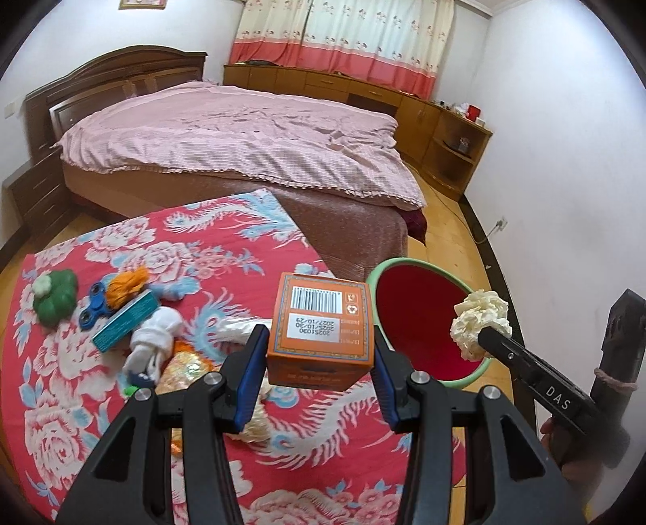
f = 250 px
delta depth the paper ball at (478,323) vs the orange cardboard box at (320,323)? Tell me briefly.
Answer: About 0.077 meters.
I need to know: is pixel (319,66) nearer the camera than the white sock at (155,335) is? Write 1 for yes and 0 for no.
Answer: 0
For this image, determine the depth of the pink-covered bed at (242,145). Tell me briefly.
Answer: Roughly 0.745 meters.
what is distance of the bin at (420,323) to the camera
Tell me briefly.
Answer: Close to 0.508 meters.
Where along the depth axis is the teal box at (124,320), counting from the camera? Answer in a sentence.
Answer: I'd estimate 0.185 meters.
